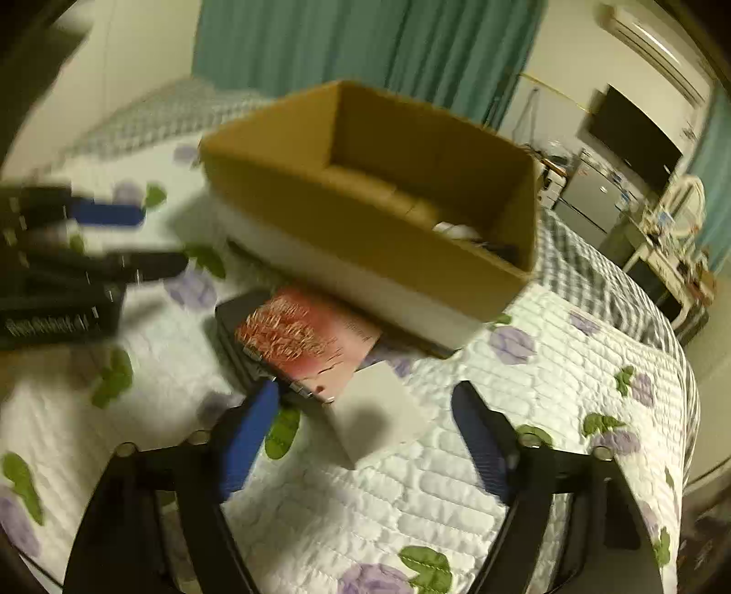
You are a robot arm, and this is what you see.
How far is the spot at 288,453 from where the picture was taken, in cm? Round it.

roughly 15 centimeters

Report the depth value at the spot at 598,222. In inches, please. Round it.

roughly 48 inches

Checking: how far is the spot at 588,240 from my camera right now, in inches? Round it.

roughly 52 inches

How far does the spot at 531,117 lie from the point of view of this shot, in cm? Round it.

roughly 135 centimeters

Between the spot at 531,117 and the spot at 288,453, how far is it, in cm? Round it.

roughly 219 centimeters

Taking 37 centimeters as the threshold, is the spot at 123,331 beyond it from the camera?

no

